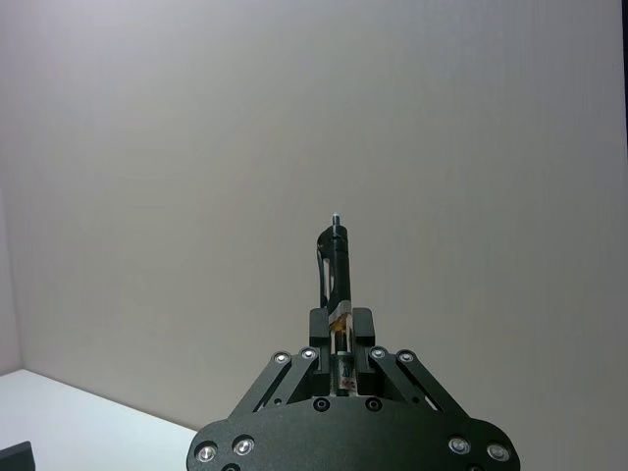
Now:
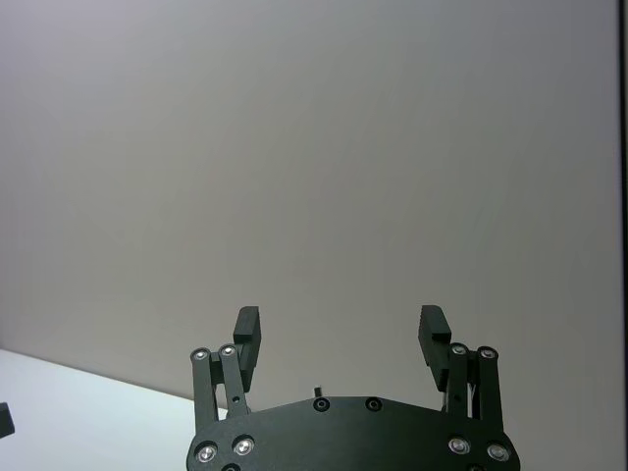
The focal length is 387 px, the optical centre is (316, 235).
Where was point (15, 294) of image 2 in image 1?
[40, 319]
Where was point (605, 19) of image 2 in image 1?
[606, 89]
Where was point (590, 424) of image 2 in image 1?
out of view
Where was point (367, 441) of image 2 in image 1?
on the gripper
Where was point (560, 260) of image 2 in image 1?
[568, 318]
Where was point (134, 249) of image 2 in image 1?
[154, 283]
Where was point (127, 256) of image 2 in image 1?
[147, 289]
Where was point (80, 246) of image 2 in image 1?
[104, 277]
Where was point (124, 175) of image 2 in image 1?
[147, 211]
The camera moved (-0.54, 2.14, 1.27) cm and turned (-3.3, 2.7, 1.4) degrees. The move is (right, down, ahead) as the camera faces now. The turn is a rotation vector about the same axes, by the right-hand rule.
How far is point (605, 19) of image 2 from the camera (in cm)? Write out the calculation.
Same point in image 1: (606, 89)
Lens distortion: small
Corrected for the turn = (606, 89) rotated by (3.3, -2.7, -1.4) degrees = (581, 62)
Disparity in y = 62 − 19 = 43 px
Pixels from centre = 62 − 235 = -173 px
Depth = (focal length × move down − pixels from centre × move ahead) ÷ disparity = (387 × 2.14 − (-173) × 1.27) ÷ 43 = (828.18 − (-219.71)) ÷ 43 = 1047.89 ÷ 43 = 24.4 cm
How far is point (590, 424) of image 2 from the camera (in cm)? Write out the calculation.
Same point in image 1: out of view, so can't triangulate
Depth ≈ 27.9 cm
